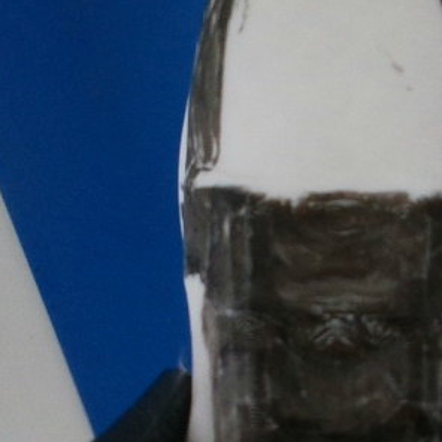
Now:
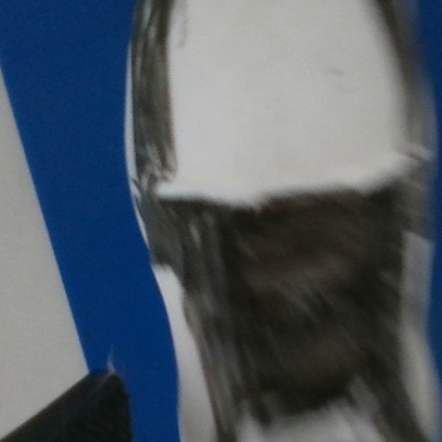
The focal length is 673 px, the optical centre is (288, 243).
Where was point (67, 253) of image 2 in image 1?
[16, 204]
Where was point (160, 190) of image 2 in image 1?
moved
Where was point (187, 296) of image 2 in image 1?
moved
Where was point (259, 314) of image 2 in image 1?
moved
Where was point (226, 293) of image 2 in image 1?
moved
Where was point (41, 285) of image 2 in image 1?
out of view
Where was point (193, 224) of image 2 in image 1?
moved
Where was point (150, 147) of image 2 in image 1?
moved
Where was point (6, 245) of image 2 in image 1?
out of view
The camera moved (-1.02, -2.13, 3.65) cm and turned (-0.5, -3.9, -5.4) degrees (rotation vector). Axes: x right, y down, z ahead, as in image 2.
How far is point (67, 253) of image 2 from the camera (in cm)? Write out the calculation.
In image 1: (16, 204)
Lens distortion: small
Corrected for the turn = (16, 204) rotated by (0.5, 3.9, 5.4) degrees = (73, 176)
Disparity in y = 176 - 253 = -77 px
Pixels from centre = 176 - 243 = -67 px
Depth = (focal length * move down - pixels from centre * move ahead) / disparity = (673 * (-2.13) - (-67) * 3.65) / (-77) = (-1433.49 - (-244.55)) / (-77) = -1188.94 / (-77) = 15.4 cm
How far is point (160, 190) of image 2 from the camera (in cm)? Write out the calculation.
In image 1: it moved, so can't triangulate
Estimated depth ≈ 12.4 cm
